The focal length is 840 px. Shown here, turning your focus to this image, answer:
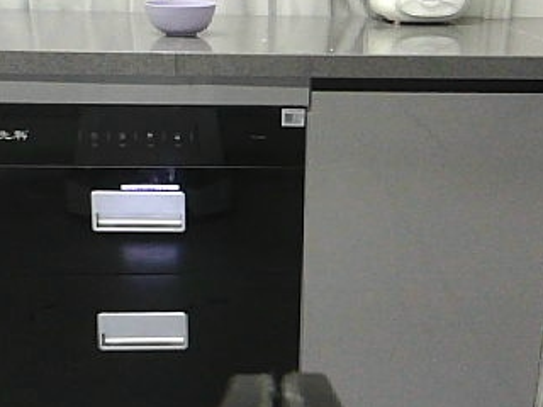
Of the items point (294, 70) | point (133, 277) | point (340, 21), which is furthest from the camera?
point (340, 21)

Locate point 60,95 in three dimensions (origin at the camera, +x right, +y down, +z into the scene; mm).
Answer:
(-350, -178, 1409)

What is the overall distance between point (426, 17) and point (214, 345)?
82.3cm

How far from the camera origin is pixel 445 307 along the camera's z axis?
156.3 centimetres

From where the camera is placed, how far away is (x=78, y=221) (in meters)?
1.484

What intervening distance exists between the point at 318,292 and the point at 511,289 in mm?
358

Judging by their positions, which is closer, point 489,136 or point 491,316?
point 489,136

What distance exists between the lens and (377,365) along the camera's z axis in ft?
5.252

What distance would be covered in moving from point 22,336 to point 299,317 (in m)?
0.510

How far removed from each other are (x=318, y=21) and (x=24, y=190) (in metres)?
0.757

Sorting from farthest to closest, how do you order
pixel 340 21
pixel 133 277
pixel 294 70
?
pixel 340 21, pixel 133 277, pixel 294 70

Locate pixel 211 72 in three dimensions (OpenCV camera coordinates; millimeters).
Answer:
(-99, -217, 1398)

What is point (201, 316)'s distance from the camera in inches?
61.22

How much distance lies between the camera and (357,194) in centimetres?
148.3

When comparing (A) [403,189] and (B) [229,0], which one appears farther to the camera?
(B) [229,0]

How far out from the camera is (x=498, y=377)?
1.619 meters

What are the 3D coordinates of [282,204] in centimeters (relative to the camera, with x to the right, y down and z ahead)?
(2.0, 0.2, 148.8)

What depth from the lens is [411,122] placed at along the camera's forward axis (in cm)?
144.2

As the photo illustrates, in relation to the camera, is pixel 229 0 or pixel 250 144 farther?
pixel 229 0

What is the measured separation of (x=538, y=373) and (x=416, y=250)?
1.202 ft

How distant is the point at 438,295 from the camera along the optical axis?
1554mm

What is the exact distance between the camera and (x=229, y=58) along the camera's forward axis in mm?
1393

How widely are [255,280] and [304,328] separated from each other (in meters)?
0.135
